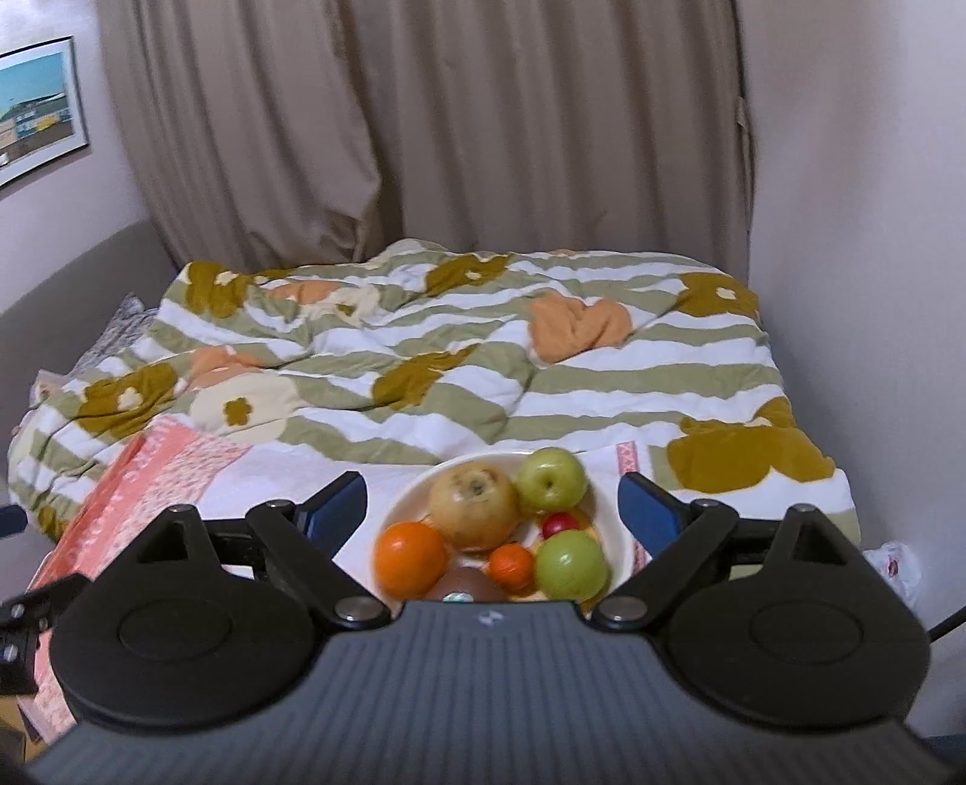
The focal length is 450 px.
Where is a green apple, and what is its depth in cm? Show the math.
Location: (551, 478)
Edge pixels: (518, 490), (584, 468)
Size in the image = √((584 - 518)² + (490 - 468)²) = 70 px
Real size ≈ 5.2 cm
Distance = focal length · real size / size in the image = 450 · 5.2 / 70 = 33.4 cm
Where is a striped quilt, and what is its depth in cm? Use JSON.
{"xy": [424, 352], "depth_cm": 93.8}
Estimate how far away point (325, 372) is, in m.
0.927
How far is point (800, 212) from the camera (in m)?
0.788
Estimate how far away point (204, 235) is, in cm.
144.6
